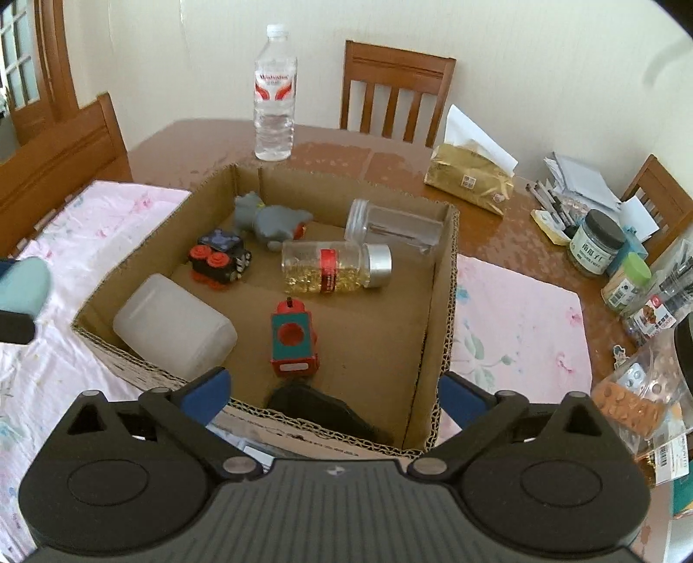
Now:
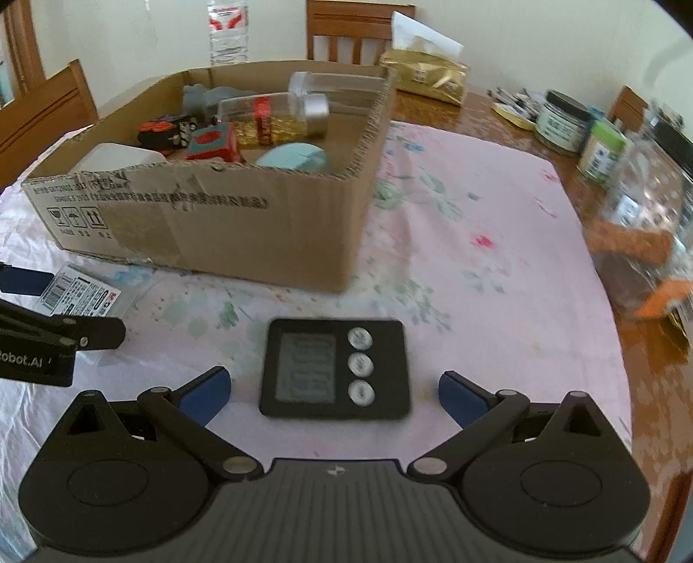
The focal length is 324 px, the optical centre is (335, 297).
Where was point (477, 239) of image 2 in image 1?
hidden
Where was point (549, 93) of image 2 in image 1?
[588, 215]
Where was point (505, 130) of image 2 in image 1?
[541, 249]
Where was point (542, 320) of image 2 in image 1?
hidden
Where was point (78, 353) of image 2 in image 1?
hidden
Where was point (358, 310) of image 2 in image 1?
hidden
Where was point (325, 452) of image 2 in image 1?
out of view
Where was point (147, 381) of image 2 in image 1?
hidden
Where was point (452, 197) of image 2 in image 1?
[489, 363]
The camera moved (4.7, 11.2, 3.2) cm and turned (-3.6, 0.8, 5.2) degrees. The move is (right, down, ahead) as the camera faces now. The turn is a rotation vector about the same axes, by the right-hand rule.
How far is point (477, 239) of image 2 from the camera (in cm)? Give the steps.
In image 1: hidden, so can't triangulate
Depth ≈ 21.2 cm
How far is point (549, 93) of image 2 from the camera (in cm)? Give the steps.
In image 1: (588, 215)
Lens distortion: too large to triangulate
Depth ≈ 29.7 cm
